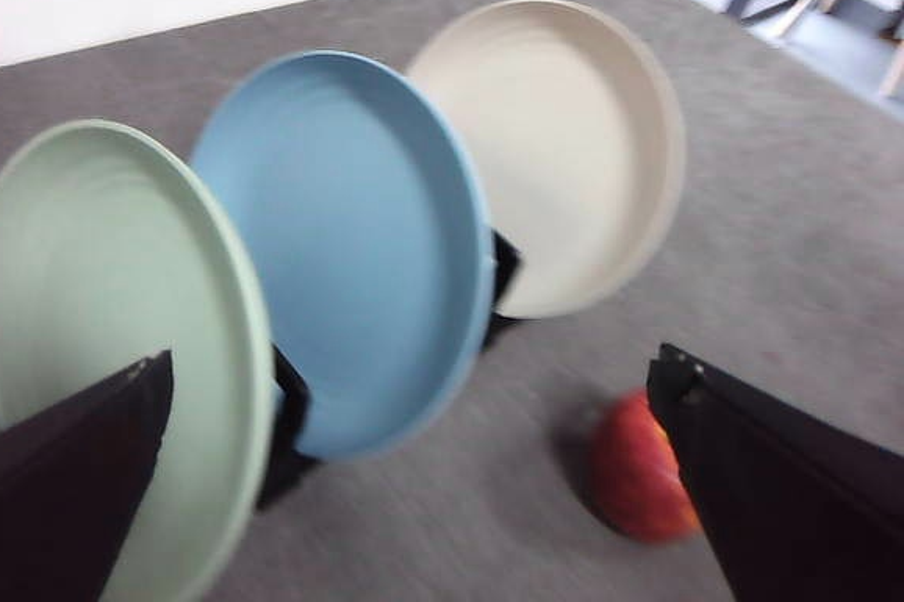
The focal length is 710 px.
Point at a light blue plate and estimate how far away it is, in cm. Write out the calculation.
Position in the image: (343, 179)
Endpoints: (292, 57), (427, 421)
Size in pixels = sqrt((427 - 292)^2 + (421 - 57)^2) = 388 px
Physical size ≈ 19.6 cm
Depth = focal length * physical size / size in pixels = 710 * 19.6 / 388 = 35.9 cm
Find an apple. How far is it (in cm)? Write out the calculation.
Position in the image: (638, 491)
Endpoints: (609, 410), (656, 541)
Size in pixels = sqrt((656 - 609)^2 + (541 - 410)^2) = 139 px
Physical size ≈ 7.1 cm
Depth = focal length * physical size / size in pixels = 710 * 7.1 / 139 = 36.3 cm
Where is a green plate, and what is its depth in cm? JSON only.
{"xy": [102, 261], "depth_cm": 34.4}
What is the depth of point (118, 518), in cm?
11.1
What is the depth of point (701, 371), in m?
0.117
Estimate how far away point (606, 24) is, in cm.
42.9
